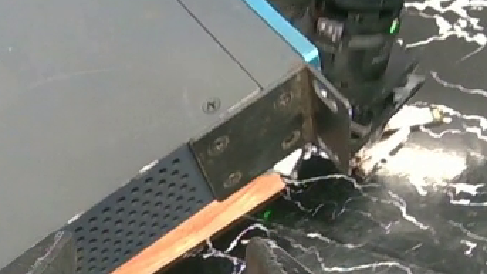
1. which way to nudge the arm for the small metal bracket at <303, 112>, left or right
right
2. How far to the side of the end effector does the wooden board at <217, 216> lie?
4.4 cm right
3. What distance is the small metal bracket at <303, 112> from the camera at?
about 17.5 cm
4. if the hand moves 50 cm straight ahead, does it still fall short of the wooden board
no
